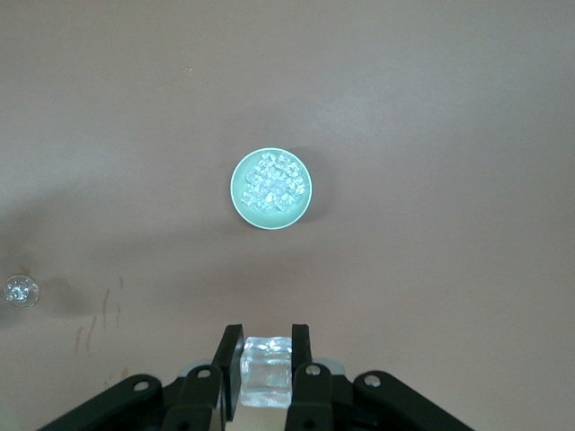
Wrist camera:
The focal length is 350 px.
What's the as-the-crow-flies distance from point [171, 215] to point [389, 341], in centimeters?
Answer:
47.1 cm
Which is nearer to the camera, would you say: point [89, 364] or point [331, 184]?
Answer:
point [331, 184]
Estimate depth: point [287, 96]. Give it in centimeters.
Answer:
59.2 cm
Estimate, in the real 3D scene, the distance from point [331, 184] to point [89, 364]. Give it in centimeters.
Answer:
60.9 cm
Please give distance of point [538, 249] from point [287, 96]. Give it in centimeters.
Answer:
51.4 cm
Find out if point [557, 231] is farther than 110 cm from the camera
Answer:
no
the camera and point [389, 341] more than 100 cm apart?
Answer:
no
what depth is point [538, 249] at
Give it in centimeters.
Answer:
60.6 cm
